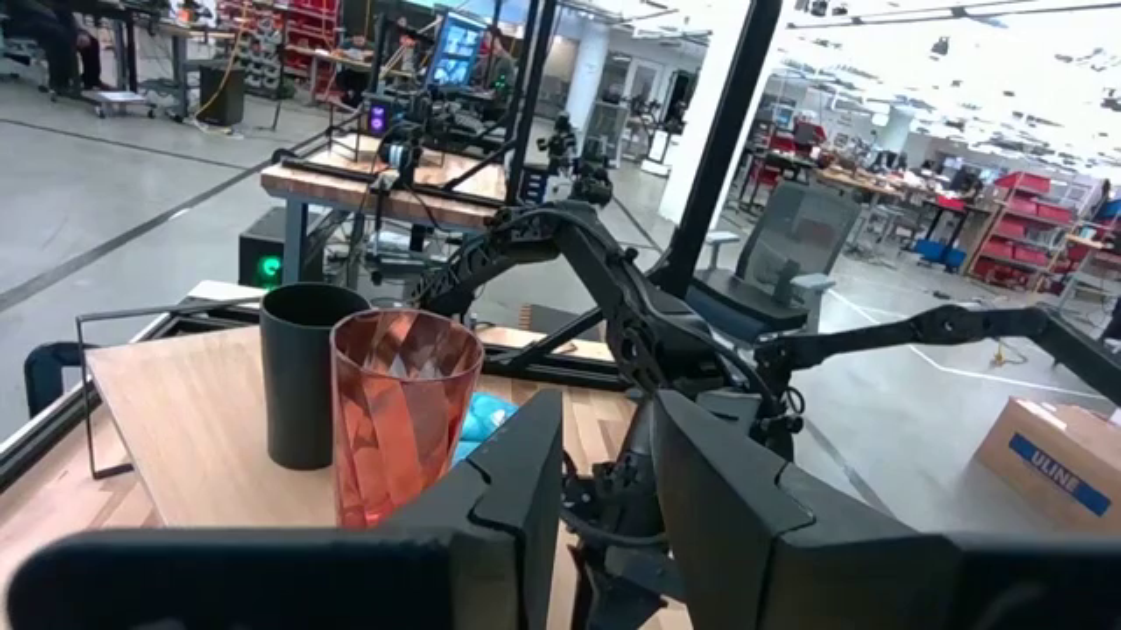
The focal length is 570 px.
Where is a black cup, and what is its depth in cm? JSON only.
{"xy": [305, 307], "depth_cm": 43.8}
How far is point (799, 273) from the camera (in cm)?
270.8
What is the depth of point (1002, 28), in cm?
490.3
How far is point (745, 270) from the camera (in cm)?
305.8
